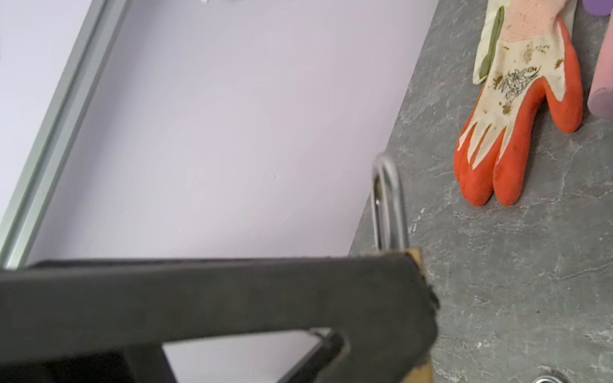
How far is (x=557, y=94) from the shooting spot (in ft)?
1.070

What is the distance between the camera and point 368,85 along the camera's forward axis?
0.700 metres

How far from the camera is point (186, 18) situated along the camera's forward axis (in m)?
0.636

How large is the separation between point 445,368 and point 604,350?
0.504 ft

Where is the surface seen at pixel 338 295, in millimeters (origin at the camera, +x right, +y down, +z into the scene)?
(5, 15, 65)

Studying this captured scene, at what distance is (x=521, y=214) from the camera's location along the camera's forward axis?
13.38 inches

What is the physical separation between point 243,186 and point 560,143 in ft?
1.443

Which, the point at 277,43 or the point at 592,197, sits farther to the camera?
the point at 277,43

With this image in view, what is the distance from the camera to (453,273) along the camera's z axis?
394mm

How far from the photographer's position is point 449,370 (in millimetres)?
347

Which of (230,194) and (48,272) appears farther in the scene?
(230,194)

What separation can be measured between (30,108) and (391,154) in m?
0.444

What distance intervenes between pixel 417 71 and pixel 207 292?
0.642 metres

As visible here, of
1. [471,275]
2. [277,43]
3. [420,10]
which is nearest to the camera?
[471,275]

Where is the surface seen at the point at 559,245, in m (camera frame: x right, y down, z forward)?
(0.195, 0.038, 0.290)

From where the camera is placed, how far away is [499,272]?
1.102 feet

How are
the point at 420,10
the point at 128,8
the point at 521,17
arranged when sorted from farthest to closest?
the point at 420,10 → the point at 128,8 → the point at 521,17

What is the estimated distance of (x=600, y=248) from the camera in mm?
257

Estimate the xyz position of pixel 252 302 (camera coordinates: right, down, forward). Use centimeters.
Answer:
(-0.8, 1.6, 6.5)

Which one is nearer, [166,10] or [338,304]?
[338,304]

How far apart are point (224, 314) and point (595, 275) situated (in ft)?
0.936

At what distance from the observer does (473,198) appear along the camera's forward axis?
1.269ft
